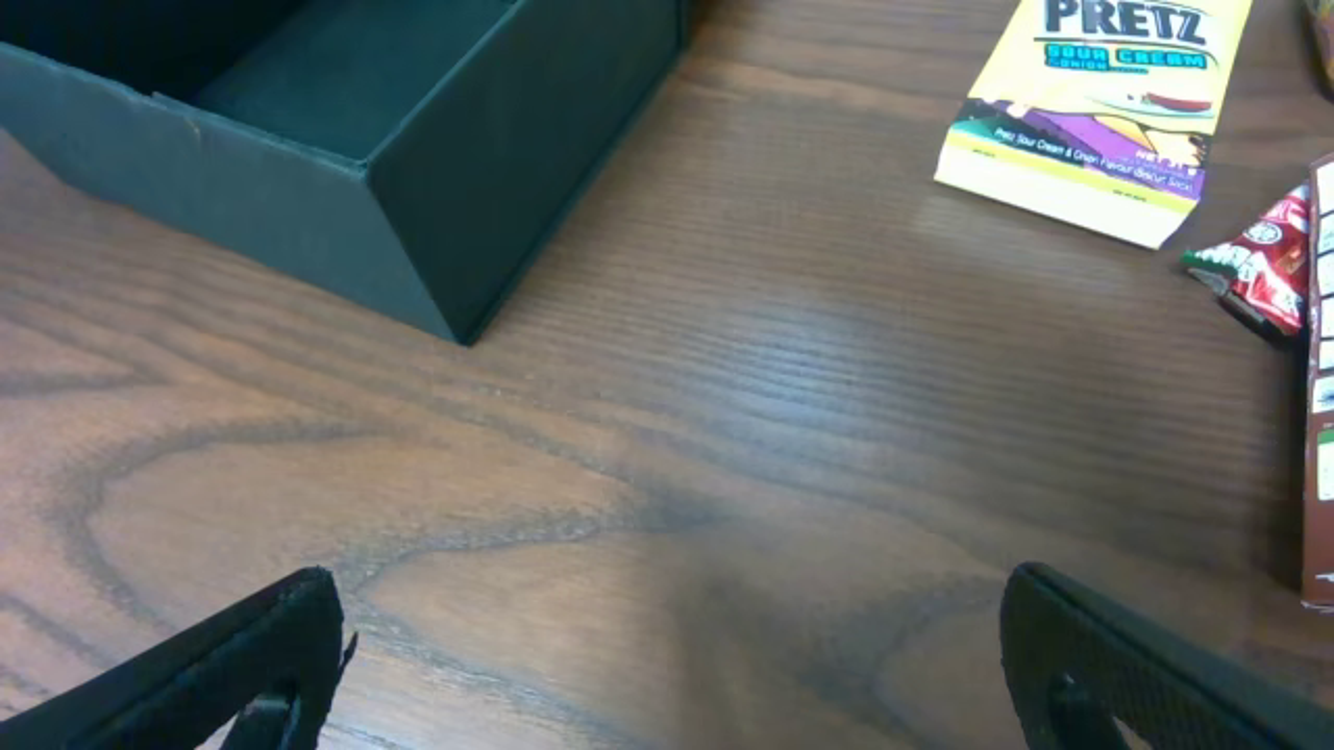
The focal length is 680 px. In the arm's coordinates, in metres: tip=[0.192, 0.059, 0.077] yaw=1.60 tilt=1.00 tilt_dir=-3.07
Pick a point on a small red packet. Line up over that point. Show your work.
Small red packet: pixel (1272, 263)
Where the gripper would land: (683, 698)
Gap right in the image ≈ 0.185 m
Gap up in the image ≈ 0.121 m
Image right, in the arm's axes = (cos(yaw), sin(yaw)) = (cos(1.60), sin(1.60)) = (-0.029, 1.000)
Image up, in the arm's axes = (-sin(yaw), cos(yaw)) = (-1.000, -0.029)
Move = gap right × image right + gap up × image up = 0.185 × (-0.029, 1.000) + 0.121 × (-1.000, -0.029) = (-0.126, 0.181) m
Goal = tip + move = (0.192, 0.059) + (-0.126, 0.181) = (0.066, 0.240) m
Length of the move = √((-0.126)² + 0.181²) = 0.221 m
Lined up to begin with (within 0.02 m)? 0.221 ≥ 0.02, so no
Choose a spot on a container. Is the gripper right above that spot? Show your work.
Container: pixel (417, 144)
Where the gripper would land: (683, 698)
Gap right in the image ≈ -0.064 m
Gap up in the image ≈ 0.119 m
Image right, in the arm's axes = (cos(yaw), sin(yaw)) = (cos(1.60), sin(1.60)) = (-0.029, 1.000)
Image up, in the arm's axes = (-sin(yaw), cos(yaw)) = (-1.000, -0.029)
Move = gap right × image right + gap up × image up = -0.064 × (-0.029, 1.000) + 0.119 × (-1.000, -0.029) = (-0.117, -0.067) m
Goal = tip + move = (0.192, 0.059) + (-0.117, -0.067) = (0.075, -0.008) m
Length of the move = √((-0.117)² + (-0.067)²) = 0.135 m
Lined up (within 0.02 m)? 0.135 ≥ 0.02, so no
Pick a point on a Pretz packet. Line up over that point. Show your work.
Pretz packet: pixel (1103, 94)
Where the gripper would land: (683, 698)
Gap right in the image ≈ 0.149 m
Gap up in the image ≈ 0.187 m
Image right, in the arm's axes = (cos(yaw), sin(yaw)) = (cos(1.60), sin(1.60)) = (-0.029, 1.000)
Image up, in the arm's axes = (-sin(yaw), cos(yaw)) = (-1.000, -0.029)
Move = gap right × image right + gap up × image up = 0.149 × (-0.029, 1.000) + 0.187 × (-1.000, -0.029) = (-0.191, 0.144) m
Goal = tip + move = (0.192, 0.059) + (-0.191, 0.144) = (0.001, 0.203) m
Length of the move = √((-0.191)² + 0.144²) = 0.239 m
Lined up to begin with (within 0.02 m)? 0.239 ≥ 0.02, so no
